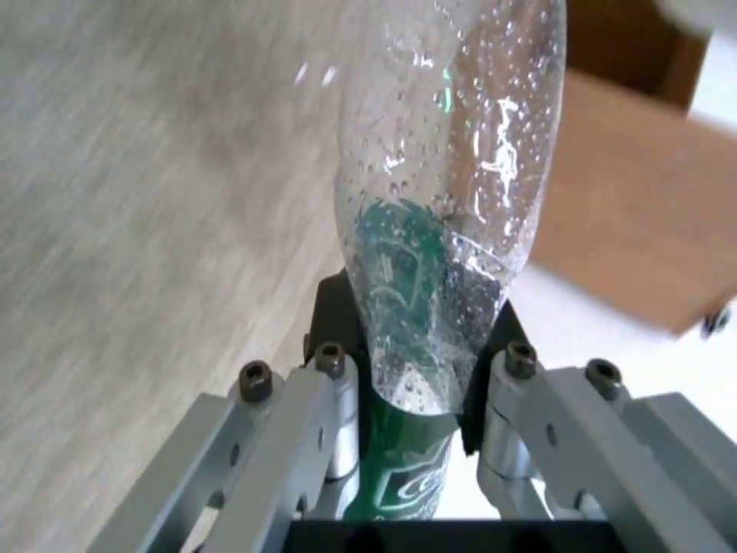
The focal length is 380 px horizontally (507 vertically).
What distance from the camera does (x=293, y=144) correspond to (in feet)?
0.891

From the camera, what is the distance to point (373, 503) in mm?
114

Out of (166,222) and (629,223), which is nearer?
(166,222)

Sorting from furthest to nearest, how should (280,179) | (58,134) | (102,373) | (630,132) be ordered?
(630,132) → (280,179) → (102,373) → (58,134)

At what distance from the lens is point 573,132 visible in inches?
19.85

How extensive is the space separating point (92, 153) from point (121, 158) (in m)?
0.012

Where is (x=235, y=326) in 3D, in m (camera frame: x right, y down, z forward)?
(-0.102, 0.030, 0.284)

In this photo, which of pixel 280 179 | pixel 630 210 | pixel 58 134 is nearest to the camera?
pixel 58 134

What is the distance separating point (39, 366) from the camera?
165 mm

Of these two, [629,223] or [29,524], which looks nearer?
[29,524]

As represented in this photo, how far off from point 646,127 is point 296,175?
1.400 ft

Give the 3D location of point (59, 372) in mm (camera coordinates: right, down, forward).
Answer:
(-145, 35, 174)

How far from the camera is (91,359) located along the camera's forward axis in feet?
0.610

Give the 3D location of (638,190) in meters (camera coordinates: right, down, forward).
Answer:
(0.364, -0.086, 0.505)

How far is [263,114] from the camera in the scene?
234mm

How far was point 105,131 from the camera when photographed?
0.157 m

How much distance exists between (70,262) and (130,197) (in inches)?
1.29

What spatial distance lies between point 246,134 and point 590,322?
2.294ft

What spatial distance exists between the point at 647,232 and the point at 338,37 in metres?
0.509

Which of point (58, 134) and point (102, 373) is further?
point (102, 373)

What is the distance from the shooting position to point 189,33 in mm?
173

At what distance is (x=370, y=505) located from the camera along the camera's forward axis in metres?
0.115

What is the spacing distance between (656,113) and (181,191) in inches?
19.79
